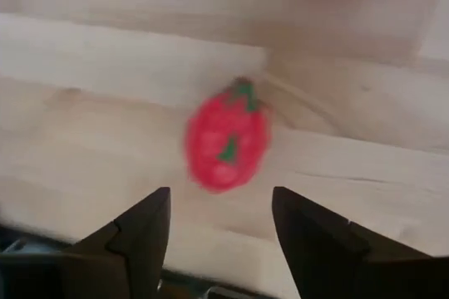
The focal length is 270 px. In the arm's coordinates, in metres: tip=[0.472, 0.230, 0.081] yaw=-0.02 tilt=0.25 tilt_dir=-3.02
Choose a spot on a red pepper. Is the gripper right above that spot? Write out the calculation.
Red pepper: at (227, 139)
Where the gripper would land: (236, 161)
Error right in the image ≈ -0.005 m
Error up in the image ≈ 0.012 m
Image right, in the arm's axes = (cos(yaw), sin(yaw)) = (cos(-0.02), sin(-0.02)) = (1.000, -0.020)
Image up, in the arm's axes = (-sin(yaw), cos(yaw)) = (0.020, 1.000)
Move = error right × image right + error up × image up = -0.005 × (1.000, -0.020) + 0.012 × (0.020, 1.000) = (-0.005, 0.012) m
Goal = tip + move = (0.472, 0.230) + (-0.005, 0.012) = (0.467, 0.242) m
Length of the move = √((-0.005)² + 0.012²) = 0.013 m
Lined up (within 0.02 m)? 0.013 < 0.02, so yes
